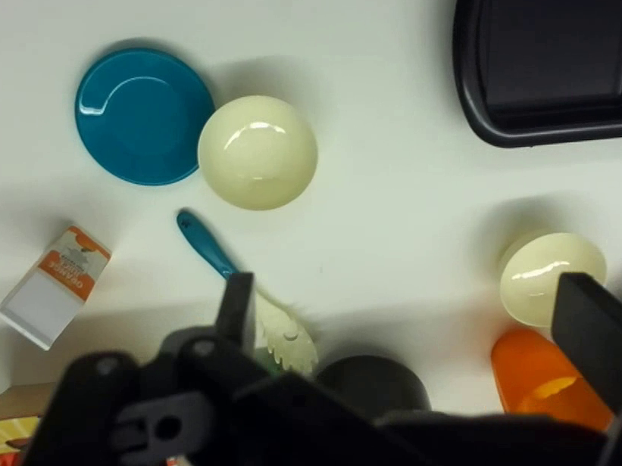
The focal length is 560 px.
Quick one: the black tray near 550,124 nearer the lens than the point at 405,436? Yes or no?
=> no
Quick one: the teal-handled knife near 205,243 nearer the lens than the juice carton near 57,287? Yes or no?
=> no
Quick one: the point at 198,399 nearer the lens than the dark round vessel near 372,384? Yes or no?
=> yes
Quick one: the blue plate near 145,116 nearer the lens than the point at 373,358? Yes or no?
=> yes
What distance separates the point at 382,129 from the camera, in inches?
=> 16.2 in
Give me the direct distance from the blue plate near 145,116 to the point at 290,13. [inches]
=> 4.9 in
